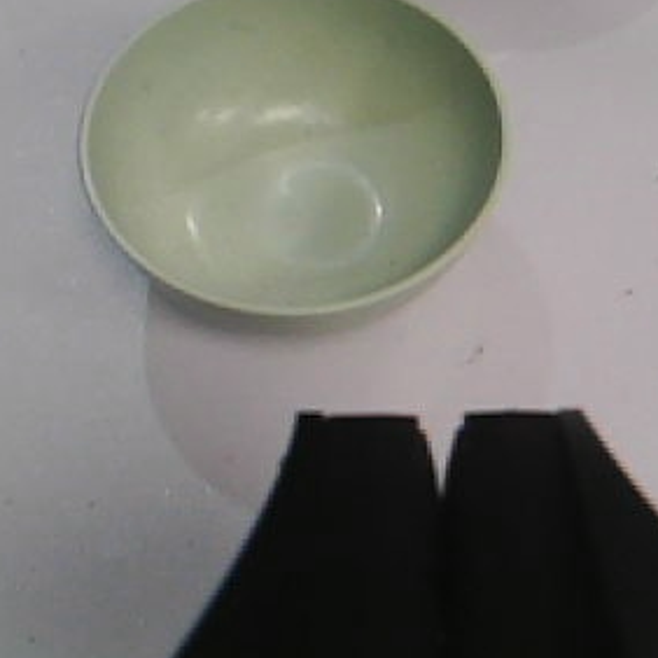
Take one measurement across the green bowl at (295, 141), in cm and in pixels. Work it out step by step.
True span ≈ 13.4 cm
Edges: (82, 148), (502, 148)
Span in pixels = 502 - 82 = 420 px
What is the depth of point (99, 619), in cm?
33.4
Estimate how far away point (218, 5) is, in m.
0.401
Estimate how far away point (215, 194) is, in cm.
41.8
